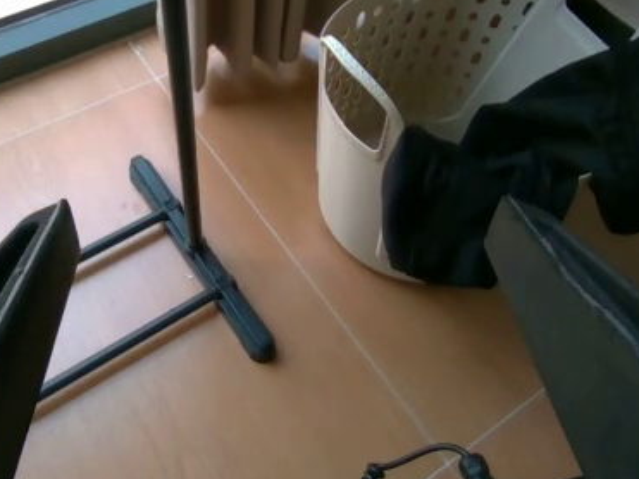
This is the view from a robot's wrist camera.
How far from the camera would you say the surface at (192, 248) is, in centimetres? 89.1
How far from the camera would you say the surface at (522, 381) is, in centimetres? 87.5
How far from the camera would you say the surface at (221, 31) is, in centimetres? 97.2
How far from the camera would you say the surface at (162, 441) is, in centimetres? 77.3
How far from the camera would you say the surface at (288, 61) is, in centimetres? 107.5
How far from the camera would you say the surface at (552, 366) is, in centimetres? 18.8
